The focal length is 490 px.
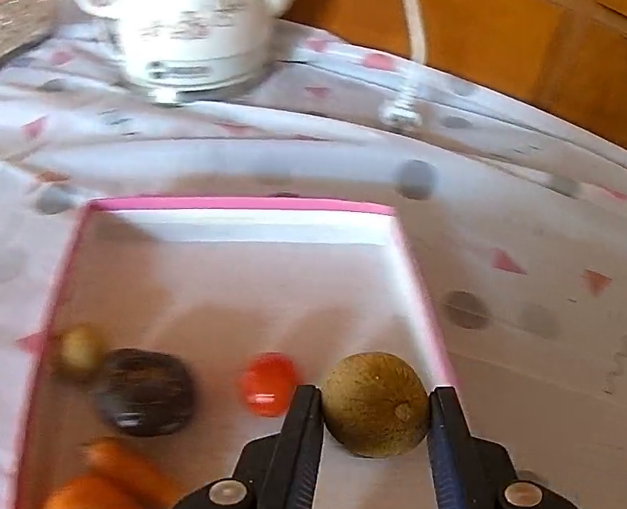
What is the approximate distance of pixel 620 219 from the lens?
365 millimetres

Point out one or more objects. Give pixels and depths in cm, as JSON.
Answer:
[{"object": "pink-rimmed tray", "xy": [408, 276], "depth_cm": 25.8}, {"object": "patterned tablecloth", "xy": [575, 290], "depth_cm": 31.6}, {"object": "orange fruit", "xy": [84, 500], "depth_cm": 14.6}]

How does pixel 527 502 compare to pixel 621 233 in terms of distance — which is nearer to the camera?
pixel 527 502

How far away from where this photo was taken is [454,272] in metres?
0.31

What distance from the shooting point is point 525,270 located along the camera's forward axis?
321 mm

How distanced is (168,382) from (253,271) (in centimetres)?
9.9

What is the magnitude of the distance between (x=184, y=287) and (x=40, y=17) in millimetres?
465

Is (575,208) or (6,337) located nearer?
(6,337)

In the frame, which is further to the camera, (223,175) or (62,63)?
(62,63)

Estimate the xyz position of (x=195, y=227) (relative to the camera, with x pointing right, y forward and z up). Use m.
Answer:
(-0.071, 0.287, 0.016)

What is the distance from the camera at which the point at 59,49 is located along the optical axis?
1.579ft

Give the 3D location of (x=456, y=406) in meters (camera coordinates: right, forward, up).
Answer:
(0.031, 0.102, -0.034)

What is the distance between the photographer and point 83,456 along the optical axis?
0.19 metres

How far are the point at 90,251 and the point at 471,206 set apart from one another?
0.27 metres

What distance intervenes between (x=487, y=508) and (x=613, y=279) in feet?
1.11

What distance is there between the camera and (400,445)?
0.11 meters

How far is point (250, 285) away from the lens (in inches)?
10.74

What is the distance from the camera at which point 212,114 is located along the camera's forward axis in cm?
40.0
